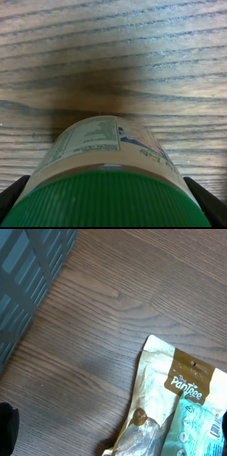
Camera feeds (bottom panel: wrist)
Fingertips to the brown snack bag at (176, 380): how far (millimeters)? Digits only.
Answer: 204
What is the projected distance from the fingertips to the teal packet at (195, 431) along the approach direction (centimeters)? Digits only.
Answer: 10.9
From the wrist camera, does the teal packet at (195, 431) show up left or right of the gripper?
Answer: right
